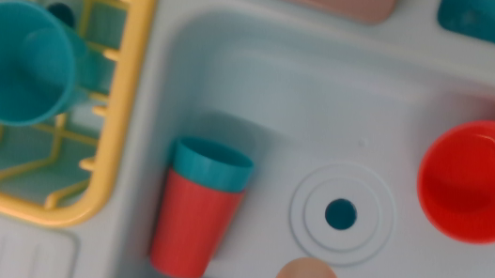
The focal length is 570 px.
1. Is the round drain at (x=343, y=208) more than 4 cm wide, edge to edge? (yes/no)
yes
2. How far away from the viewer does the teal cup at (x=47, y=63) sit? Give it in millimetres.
around 310 mm
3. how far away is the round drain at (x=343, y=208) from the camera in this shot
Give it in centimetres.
around 32.3 cm
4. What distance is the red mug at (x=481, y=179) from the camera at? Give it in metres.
around 0.309 m
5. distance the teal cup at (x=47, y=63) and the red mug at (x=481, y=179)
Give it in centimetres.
around 24.1 cm
